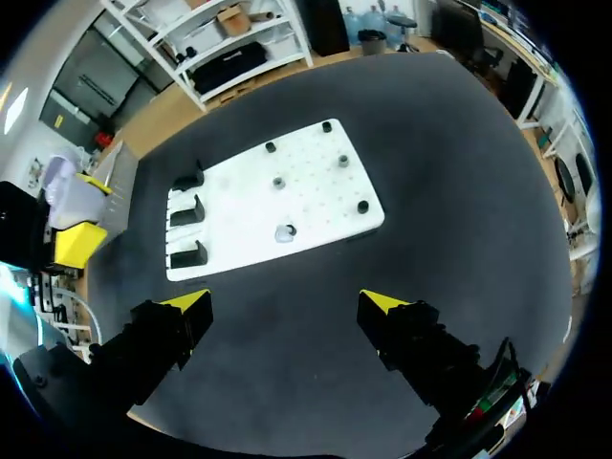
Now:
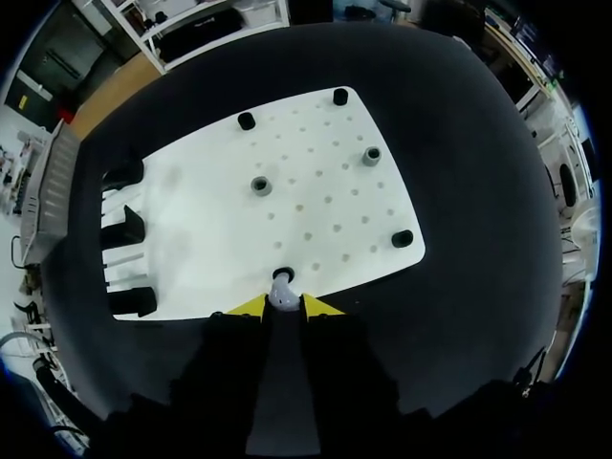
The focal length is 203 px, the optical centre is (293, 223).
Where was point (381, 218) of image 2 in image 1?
[350, 197]
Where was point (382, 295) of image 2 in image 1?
[355, 248]
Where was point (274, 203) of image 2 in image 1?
[286, 193]
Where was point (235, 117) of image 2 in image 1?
[264, 145]
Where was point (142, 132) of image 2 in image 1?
[198, 154]
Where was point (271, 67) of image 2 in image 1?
[285, 109]
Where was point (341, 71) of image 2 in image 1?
[332, 108]
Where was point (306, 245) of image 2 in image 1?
[304, 215]
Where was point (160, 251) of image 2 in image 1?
[213, 227]
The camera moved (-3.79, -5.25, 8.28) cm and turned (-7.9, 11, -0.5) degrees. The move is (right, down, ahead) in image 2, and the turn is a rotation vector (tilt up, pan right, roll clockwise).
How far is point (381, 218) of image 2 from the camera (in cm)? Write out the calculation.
Match in image 1: (350, 197)
Lens distortion: too large to triangulate
Estimated depth: about 12.7 cm
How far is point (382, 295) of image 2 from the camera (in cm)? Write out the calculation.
Match in image 1: (355, 248)
Lens distortion: too large to triangulate
Estimated depth: about 12.3 cm
